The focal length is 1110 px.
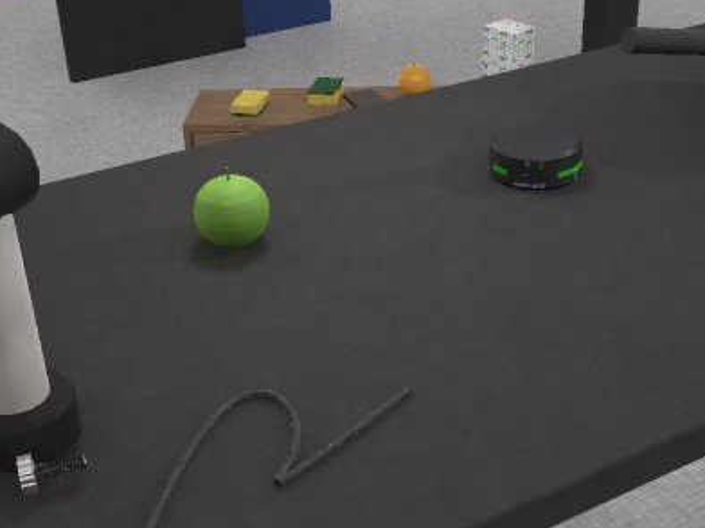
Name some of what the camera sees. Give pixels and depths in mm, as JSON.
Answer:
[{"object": "can", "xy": [535, 157], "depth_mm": 982}, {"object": "bolt", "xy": [45, 471], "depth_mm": 660}]

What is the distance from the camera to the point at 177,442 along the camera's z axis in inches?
27.57

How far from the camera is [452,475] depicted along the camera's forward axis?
661 mm

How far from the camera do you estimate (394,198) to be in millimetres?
998

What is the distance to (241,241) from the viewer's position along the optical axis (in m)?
0.909

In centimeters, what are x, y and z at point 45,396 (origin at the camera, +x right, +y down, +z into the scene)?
(-19.0, 8.2, 68.8)

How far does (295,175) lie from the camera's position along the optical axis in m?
1.052

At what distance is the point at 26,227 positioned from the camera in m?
0.979

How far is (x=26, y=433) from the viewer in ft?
2.187

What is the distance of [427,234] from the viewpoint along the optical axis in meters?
0.934

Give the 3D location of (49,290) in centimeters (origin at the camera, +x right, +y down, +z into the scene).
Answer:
(-23.9, 2.1, 87.9)
